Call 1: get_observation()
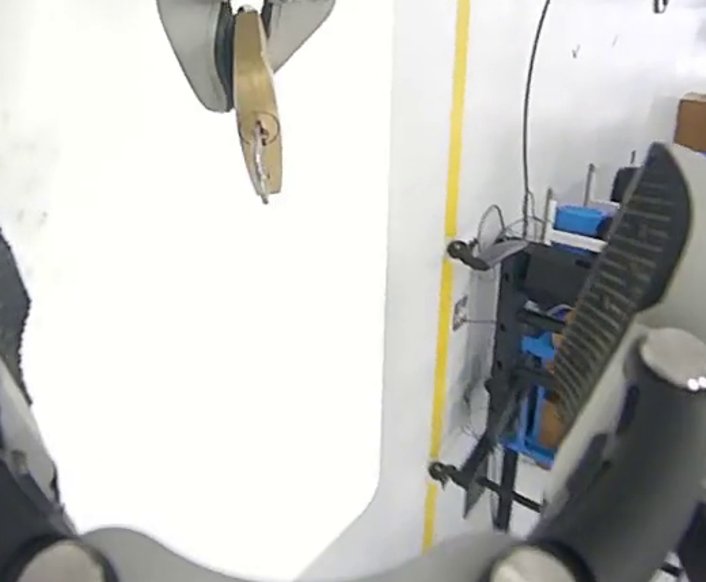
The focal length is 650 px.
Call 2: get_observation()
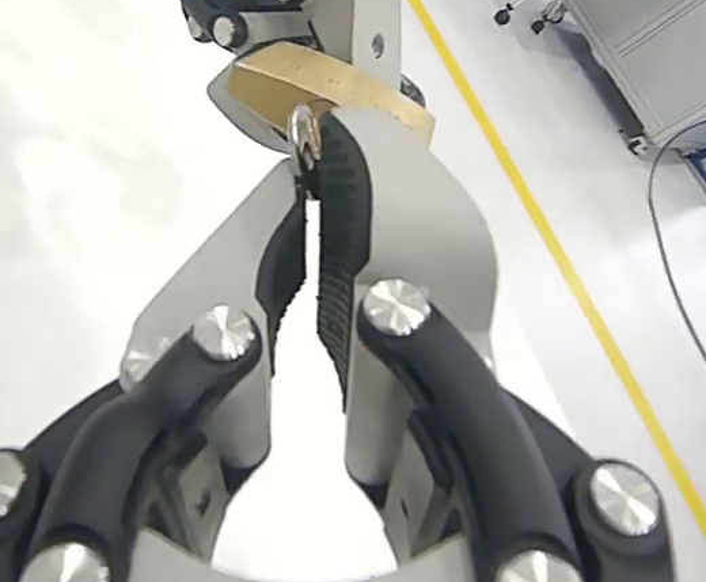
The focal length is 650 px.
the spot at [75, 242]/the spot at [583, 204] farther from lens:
The spot at [583, 204].
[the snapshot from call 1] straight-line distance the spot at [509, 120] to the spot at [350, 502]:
2.36m.
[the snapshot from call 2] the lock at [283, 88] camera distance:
0.15m.
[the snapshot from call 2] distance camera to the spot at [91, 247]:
0.34m.
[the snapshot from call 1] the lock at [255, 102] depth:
0.17m.
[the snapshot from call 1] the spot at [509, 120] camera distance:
2.77m.
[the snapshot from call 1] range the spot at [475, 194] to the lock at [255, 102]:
2.59m.
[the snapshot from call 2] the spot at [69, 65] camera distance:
0.37m.
